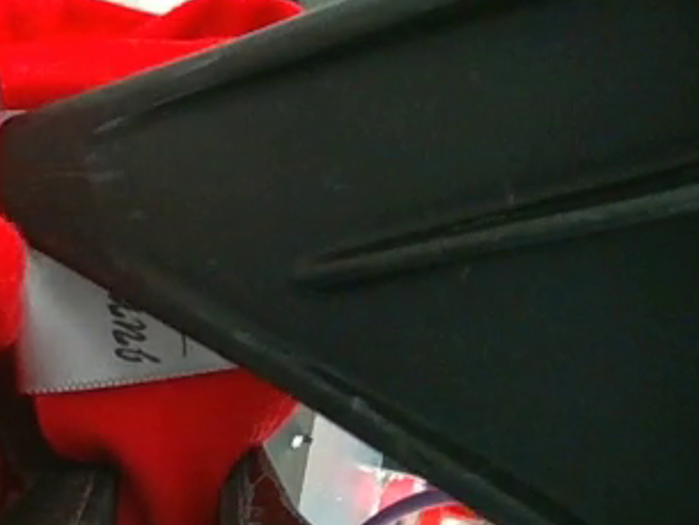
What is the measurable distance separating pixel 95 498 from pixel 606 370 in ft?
0.18

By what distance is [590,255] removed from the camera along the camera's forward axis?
97mm

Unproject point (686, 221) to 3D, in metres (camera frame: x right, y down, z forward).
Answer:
(0.030, -0.003, 0.095)

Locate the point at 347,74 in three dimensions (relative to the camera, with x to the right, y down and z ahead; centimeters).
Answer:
(-0.1, -1.8, 9.8)

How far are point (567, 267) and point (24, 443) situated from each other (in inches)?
2.49

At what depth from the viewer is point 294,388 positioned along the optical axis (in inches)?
4.00

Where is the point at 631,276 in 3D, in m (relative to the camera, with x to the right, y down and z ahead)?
(0.026, 0.002, 0.097)

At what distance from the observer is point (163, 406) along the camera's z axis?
0.376 ft

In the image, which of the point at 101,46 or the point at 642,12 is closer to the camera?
the point at 642,12

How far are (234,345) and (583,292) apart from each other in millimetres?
35

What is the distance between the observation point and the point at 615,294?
0.10m

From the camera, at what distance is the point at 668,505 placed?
10.0 centimetres

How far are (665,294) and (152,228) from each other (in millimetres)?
50

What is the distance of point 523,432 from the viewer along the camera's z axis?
0.329 ft

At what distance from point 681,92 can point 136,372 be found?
6.2 centimetres

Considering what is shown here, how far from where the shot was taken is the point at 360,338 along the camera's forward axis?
0.333 feet

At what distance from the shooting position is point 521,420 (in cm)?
10.0

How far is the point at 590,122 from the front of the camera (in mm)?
95

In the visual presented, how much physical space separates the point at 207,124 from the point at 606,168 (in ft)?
0.13
